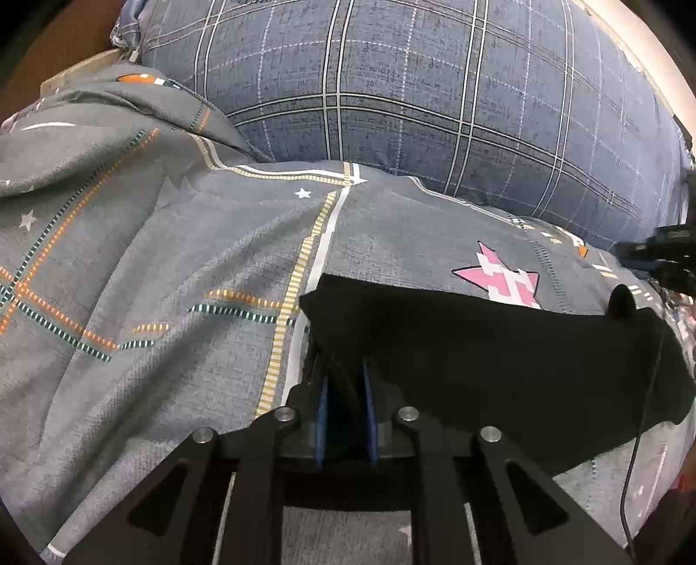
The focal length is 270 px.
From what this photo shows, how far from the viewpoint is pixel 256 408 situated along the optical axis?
0.375ft

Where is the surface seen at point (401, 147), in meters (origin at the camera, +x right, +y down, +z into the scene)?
(0.063, -0.164, 0.270)

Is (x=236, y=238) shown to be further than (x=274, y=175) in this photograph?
No

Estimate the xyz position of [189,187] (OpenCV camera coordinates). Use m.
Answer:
(-0.145, -0.096, 0.202)

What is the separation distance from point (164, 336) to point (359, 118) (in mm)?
274

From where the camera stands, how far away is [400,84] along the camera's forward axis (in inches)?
8.71

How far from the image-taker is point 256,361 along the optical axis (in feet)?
0.422

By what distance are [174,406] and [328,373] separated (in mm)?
81

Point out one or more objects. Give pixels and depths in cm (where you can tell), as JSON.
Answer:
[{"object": "big blue plaid pillow", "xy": [413, 101], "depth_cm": 23.2}, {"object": "pink star", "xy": [505, 277], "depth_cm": 19.6}, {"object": "grey sheet", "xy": [151, 283], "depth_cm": 14.1}, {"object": "thin black cable", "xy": [643, 417]}, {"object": "pants", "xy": [500, 348], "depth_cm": 14.8}]

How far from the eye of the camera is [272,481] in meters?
0.051

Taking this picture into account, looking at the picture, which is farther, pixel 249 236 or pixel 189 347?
pixel 249 236

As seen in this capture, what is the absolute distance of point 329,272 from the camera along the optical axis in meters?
0.168

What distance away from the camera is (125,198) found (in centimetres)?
14.8

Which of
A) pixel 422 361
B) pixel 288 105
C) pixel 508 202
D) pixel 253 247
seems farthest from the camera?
pixel 508 202

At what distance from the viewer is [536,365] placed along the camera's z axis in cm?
14.3

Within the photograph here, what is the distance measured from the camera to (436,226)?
223 millimetres

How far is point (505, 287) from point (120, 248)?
301mm

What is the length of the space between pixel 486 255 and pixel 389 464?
20.2 cm
